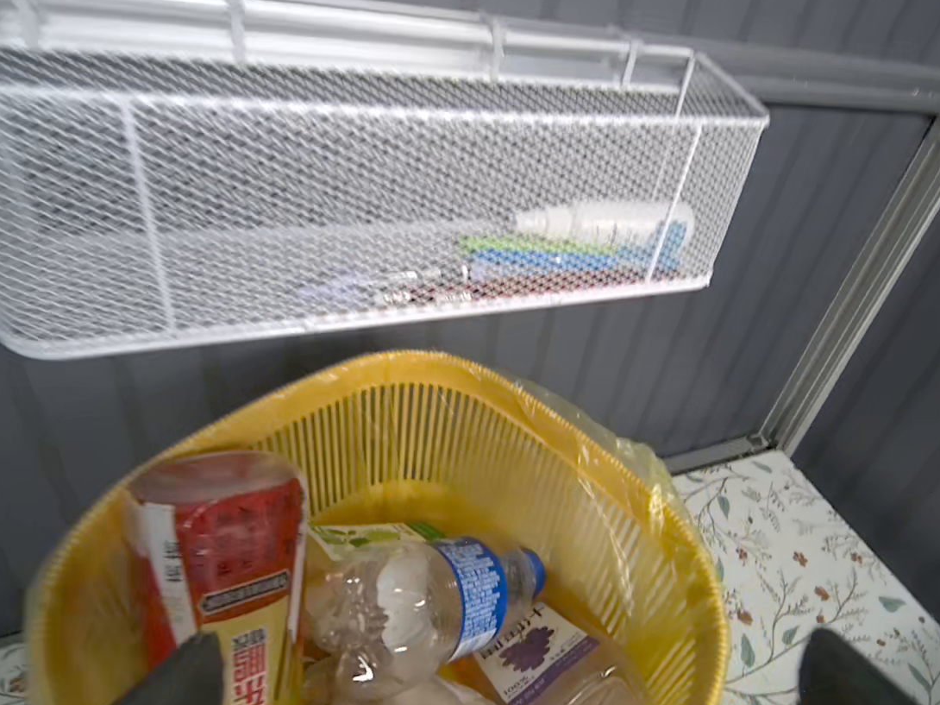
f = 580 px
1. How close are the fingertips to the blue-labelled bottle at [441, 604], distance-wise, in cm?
Approx. 21.0 cm
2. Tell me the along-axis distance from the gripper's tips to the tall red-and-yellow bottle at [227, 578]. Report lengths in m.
Approx. 0.107 m
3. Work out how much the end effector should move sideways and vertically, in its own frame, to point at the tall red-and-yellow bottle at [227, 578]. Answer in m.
0.110 m left and 0.098 m down
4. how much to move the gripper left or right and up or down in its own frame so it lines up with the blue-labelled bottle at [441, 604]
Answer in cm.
3.0 cm left and 15.3 cm down
